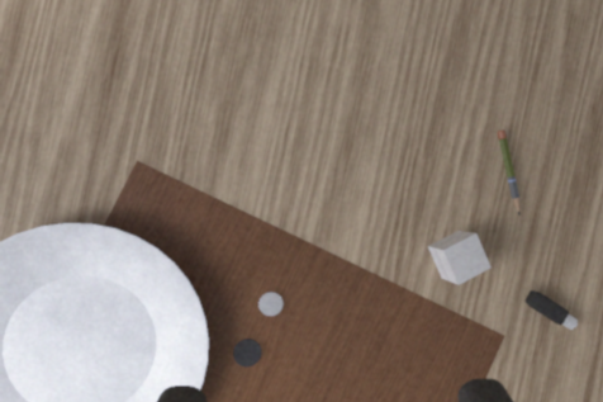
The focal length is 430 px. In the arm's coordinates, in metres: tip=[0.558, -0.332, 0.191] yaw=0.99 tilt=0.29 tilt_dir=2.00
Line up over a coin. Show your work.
Coin: at (270, 303)
Where the gripper would land: (277, 263)
Error right in the picture ≈ -0.007 m
Error up in the picture ≈ -0.035 m
Picture right, in the arm's axes = (cos(yaw), sin(yaw)) = (cos(0.99), sin(0.99)) = (0.549, 0.836)
Picture up, in the arm's axes = (-sin(yaw), cos(yaw)) = (-0.836, 0.549)
Move = error right * picture right + error up * picture up = -0.007 * (0.549, 0.836) + (-0.035) * (-0.836, 0.549) = (0.025, -0.025) m
Target = tip + move = (0.558, -0.332) + (0.025, -0.025) = (0.583, -0.357) m
Distance to move = sqrt(0.025^2 + (-0.025)^2) = 0.035 m
Lined up already (within 0.02 m)? 0.035 >= 0.02, so no
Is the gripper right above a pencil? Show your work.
Pencil: at (508, 168)
Where the gripper would land: (277, 263)
Error right in the picture ≈ 0.230 m
Error up in the picture ≈ 0.085 m
Picture right, in the arm's axes = (cos(yaw), sin(yaw)) = (cos(0.99), sin(0.99)) = (0.549, 0.836)
Picture up, in the arm's axes = (-sin(yaw), cos(yaw)) = (-0.836, 0.549)
Move = error right * picture right + error up * picture up = 0.230 * (0.549, 0.836) + 0.085 * (-0.836, 0.549) = (0.055, 0.239) m
Target = tip + move = (0.558, -0.332) + (0.055, 0.239) = (0.613, -0.093) m
Distance to move = sqrt(0.055^2 + 0.239^2) = 0.245 m
Lined up (within 0.02 m)? 0.245 >= 0.02, so no
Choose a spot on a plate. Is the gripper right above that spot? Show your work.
Plate: at (90, 339)
Where the gripper would land: (277, 263)
Error right in the picture ≈ -0.159 m
Error up in the picture ≈ -0.055 m
Picture right, in the arm's axes = (cos(yaw), sin(yaw)) = (cos(0.99), sin(0.99)) = (0.549, 0.836)
Picture up, in the arm's axes = (-sin(yaw), cos(yaw)) = (-0.836, 0.549)
Move = error right * picture right + error up * picture up = -0.159 * (0.549, 0.836) + (-0.055) * (-0.836, 0.549) = (-0.041, -0.163) m
Target = tip + move = (0.558, -0.332) + (-0.041, -0.163) = (0.517, -0.495) m
Distance to move = sqrt((-0.041)^2 + (-0.163)^2) = 0.168 m
Lined up (within 0.02 m)? 0.168 >= 0.02, so no
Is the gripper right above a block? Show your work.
Block: at (459, 256)
Where the gripper would land: (277, 263)
Error right in the picture ≈ 0.161 m
Error up in the picture ≈ 0.004 m
Picture right, in the arm's axes = (cos(yaw), sin(yaw)) = (cos(0.99), sin(0.99)) = (0.549, 0.836)
Picture up, in the arm's axes = (-sin(yaw), cos(yaw)) = (-0.836, 0.549)
Move = error right * picture right + error up * picture up = 0.161 * (0.549, 0.836) + 0.004 * (-0.836, 0.549) = (0.085, 0.137) m
Target = tip + move = (0.558, -0.332) + (0.085, 0.137) = (0.643, -0.195) m
Distance to move = sqrt(0.085^2 + 0.137^2) = 0.161 m
Lined up (within 0.02 m)? 0.161 >= 0.02, so no
